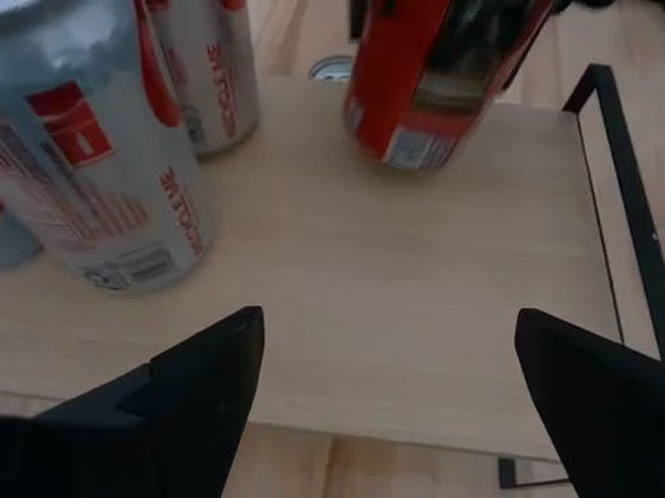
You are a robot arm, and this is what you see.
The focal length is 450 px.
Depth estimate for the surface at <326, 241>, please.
approx. 21.8 cm
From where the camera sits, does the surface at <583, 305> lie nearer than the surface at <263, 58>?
yes
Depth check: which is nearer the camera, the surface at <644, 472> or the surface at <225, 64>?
the surface at <644, 472>
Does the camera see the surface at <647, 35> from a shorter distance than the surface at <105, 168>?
no
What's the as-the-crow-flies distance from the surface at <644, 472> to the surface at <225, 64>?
approx. 19.4 cm
